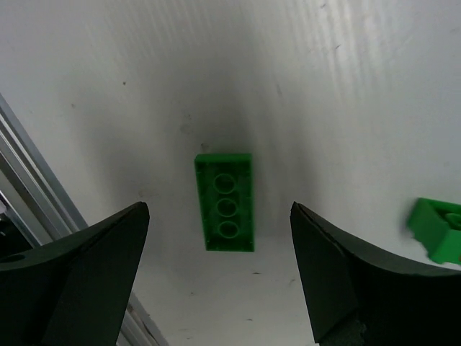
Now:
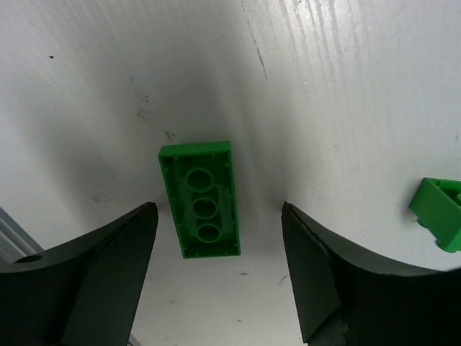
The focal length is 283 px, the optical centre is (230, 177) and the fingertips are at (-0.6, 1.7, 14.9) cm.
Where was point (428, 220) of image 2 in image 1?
[421, 235]
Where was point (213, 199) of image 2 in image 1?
[234, 200]
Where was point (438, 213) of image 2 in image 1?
[429, 228]
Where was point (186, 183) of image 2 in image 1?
[213, 185]
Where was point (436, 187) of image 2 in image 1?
[430, 206]
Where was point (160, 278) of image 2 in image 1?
[184, 268]
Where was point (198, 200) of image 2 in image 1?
[222, 200]
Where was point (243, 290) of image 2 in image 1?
[255, 288]
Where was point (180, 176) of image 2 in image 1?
[209, 179]
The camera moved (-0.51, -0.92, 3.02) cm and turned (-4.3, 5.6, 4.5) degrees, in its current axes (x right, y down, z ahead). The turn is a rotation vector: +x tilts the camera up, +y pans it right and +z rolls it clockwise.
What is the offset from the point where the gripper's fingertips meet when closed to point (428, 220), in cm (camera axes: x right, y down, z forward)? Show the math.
Match in image 1: (421, 235)
Lens distortion: small
With the camera's turn undone = (421, 235) rotated by (4.3, -5.6, -4.5) degrees = (384, 197)
Shift in x = 384 - 428 = -44 px
Pixels from centre = 384 - 230 = 154 px
Depth = (focal length * move right - pixels from centre * move ahead) / shift = (283 * (-0.51) - 154 * 3.02) / (-44) = (-144.33 - 465.08) / (-44) = -609.41 / (-44) = 13.9 cm
Right of the camera ~ 9.9 cm
Down from the camera ~ 2.2 cm
Offset = (right, down, depth) - fingertips = (9.9, 2.2, 13.9) - (-0.6, 1.7, 14.9) = (10.5, 0.5, -1.0) cm
Would closing now pinch that exact spot? no
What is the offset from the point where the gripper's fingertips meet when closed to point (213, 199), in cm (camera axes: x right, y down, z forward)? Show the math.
Match in image 1: (234, 200)
Lens distortion: small
With the camera's turn undone = (234, 200) rotated by (4.3, -5.6, -4.5) degrees = (207, 179)
Shift in y = 179 - 199 = -20 px
Pixels from centre = 179 - 177 = 2 px
Depth = (focal length * move down - pixels from centre * move ahead) / shift = (283 * (-0.92) - 2 * 3.02) / (-20) = (-260.36 - 6.04) / (-20) = -266.4 / (-20) = 13.3 cm
Right of the camera = (x - centre x) * depth / focal length = (213 - 230) * 13.3 / 283 = -0.8 cm
Down from the camera = (y - centre y) * depth / focal length = (199 - 177) * 13.3 / 283 = 1.0 cm
Offset = (right, down, depth) - fingertips = (-0.8, 1.0, 13.3) - (-0.6, 1.7, 14.9) = (-0.2, -0.7, -1.6) cm
Would closing now pinch that exact spot? maybe
